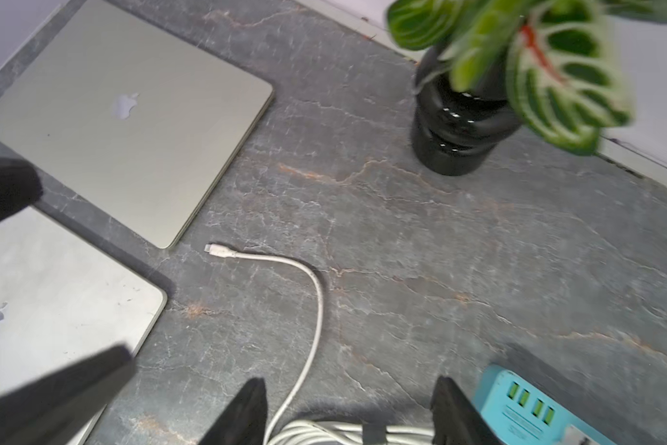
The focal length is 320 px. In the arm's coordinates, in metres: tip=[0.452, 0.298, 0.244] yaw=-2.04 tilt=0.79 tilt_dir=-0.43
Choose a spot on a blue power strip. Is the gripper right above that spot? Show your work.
Blue power strip: pixel (525, 418)
Spot straight below the gripper: (355, 356)
Error right in the picture ~ 0.140 m
Error up in the picture ~ -0.041 m
Picture right, in the arm's axes = (cos(yaw), sin(yaw)) = (cos(-2.04), sin(-2.04)) = (-0.452, -0.892)
Picture up, in the arm's axes = (-sin(yaw), cos(yaw)) = (0.892, -0.452)
Move = error right * picture right + error up * picture up = 0.140 * (-0.452, -0.892) + (-0.041) * (0.892, -0.452) = (-0.100, -0.106) m
New position = tip + move = (0.452, 0.298) + (-0.100, -0.106) = (0.352, 0.192) m
Length of the move = sqrt((-0.100)**2 + (-0.106)**2) = 0.146 m
Lined up (within 0.02 m)? 0.146 >= 0.02, so no
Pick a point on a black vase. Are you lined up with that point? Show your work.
Black vase: pixel (461, 123)
Spot straight below the gripper: (355, 356)
Error right in the picture ~ 0.090 m
Error up in the picture ~ 0.174 m
Picture right, in the arm's axes = (cos(yaw), sin(yaw)) = (cos(-2.04), sin(-2.04)) = (-0.452, -0.892)
Picture up, in the arm's axes = (-sin(yaw), cos(yaw)) = (0.892, -0.452)
Move = error right * picture right + error up * picture up = 0.090 * (-0.452, -0.892) + 0.174 * (0.892, -0.452) = (0.115, -0.159) m
New position = tip + move = (0.452, 0.298) + (0.115, -0.159) = (0.567, 0.139) m
Length of the move = sqrt(0.115**2 + (-0.159)**2) = 0.196 m
Lined up (within 0.02 m)? 0.196 >= 0.02, so no
